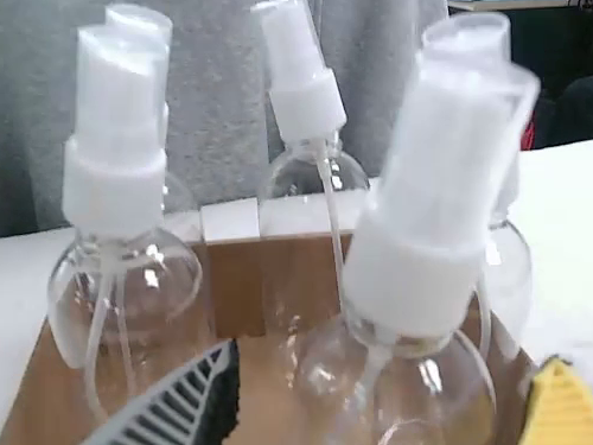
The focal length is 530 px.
### Distance, the surface at (533, 235) to the surface at (191, 77)?
roughly 9.5 inches

### How far into the scene is the surface at (365, 112), counting from the camera?
roughly 17.1 inches

### Give the depth of the surface at (533, 235) relative to the camera.
roughly 12.8 inches

### what is distance between the surface at (554, 312) and the surface at (548, 317)
roughly 0.2 inches

### Relative to the camera, is the surface at (554, 312) nearer than the surface at (36, 26)? (yes/no)
yes

### Estimate depth: the surface at (191, 77).
roughly 14.4 inches

### depth check: the surface at (548, 317) beyond the surface at (25, 119)? (yes/no)
no

### Measure the surface at (365, 112) to the surface at (25, 119), straight line.
roughly 9.9 inches

